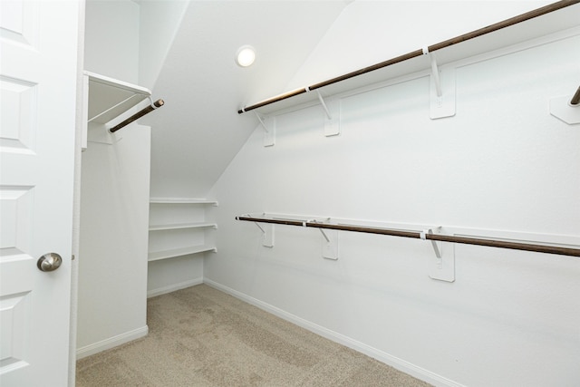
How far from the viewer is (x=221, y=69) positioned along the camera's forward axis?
2086mm

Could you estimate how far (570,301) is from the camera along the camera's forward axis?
1.24m

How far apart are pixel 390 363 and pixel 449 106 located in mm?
1579

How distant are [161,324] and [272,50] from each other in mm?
2311

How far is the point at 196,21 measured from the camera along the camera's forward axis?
176cm

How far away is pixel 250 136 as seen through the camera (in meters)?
2.73

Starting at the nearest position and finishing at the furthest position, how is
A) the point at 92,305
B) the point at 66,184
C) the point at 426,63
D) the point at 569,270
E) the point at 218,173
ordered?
the point at 66,184, the point at 569,270, the point at 426,63, the point at 92,305, the point at 218,173

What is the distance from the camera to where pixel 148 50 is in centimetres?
209

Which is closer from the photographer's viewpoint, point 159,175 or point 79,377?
point 79,377

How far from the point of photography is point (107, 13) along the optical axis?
2.09 m

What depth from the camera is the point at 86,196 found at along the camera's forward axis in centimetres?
184

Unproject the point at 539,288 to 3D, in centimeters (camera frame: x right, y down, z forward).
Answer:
(116, 44, 130)

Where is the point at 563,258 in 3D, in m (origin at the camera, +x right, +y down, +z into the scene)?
(1.22, 0.29, 1.26)

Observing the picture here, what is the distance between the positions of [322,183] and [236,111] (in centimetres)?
100

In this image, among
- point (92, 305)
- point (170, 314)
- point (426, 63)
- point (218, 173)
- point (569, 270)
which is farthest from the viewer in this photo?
point (218, 173)

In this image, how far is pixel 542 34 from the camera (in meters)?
1.30

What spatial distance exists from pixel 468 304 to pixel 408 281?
0.32m

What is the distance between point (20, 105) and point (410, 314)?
2.06 m

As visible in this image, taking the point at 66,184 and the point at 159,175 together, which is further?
the point at 159,175

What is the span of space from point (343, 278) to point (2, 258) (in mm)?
1756

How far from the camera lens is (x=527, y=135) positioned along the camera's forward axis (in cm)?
135

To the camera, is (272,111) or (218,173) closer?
(272,111)

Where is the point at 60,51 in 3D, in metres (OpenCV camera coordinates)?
(-0.81, -0.50, 0.99)
